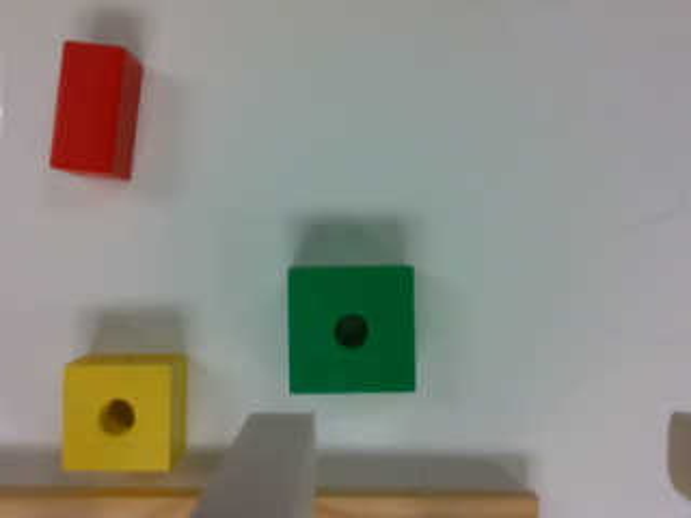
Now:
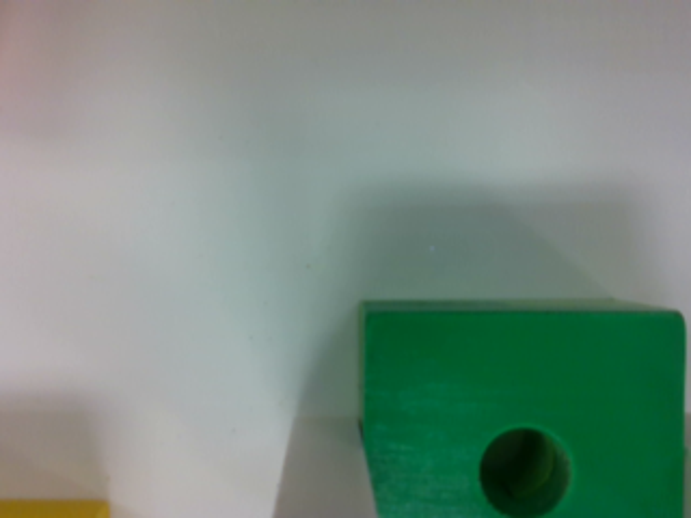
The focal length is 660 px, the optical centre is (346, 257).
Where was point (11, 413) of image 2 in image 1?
[139, 317]
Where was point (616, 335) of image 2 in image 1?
[386, 276]
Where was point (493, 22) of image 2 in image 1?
[351, 144]
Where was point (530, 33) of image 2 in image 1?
[367, 149]
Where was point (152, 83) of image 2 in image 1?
[201, 172]
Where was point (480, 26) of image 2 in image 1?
[345, 146]
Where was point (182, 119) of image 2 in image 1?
[214, 187]
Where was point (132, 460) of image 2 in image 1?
[193, 338]
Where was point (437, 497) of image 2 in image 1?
[317, 340]
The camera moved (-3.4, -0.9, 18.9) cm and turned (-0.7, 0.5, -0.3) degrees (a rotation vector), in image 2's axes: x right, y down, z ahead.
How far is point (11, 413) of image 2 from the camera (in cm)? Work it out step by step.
In image 1: (139, 317)
Lens distortion: small
With the camera's turn undone = (139, 317) rotated by (0.7, -0.5, 0.3) degrees = (133, 308)
Disparity in x = 133 − 11 = 122 px
Pixels from centre = 133 − 346 = -213 px
Depth = (focal length × move right − pixels from centre × move ahead) ÷ disparity = (660 × (-3.4) − (-213) × 18.9) ÷ 122 = (-2244 − (-4025.7)) ÷ 122 = 1781.7 ÷ 122 = 14.6 cm
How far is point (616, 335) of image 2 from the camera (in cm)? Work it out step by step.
In image 1: (386, 276)
Lens distortion: small
With the camera's turn undone = (386, 276) rotated by (0.7, -0.5, 0.3) degrees = (380, 268)
Disparity in x = 380 − 616 = -236 px
Pixels from centre = 380 − 346 = 34 px
Depth = (focal length × move right − pixels from centre × move ahead) ÷ disparity = (660 × (-3.4) − 34 × 18.9) ÷ (-236) = (-2244 − 642.6) ÷ (-236) = -2886.6 ÷ (-236) = 12.2 cm
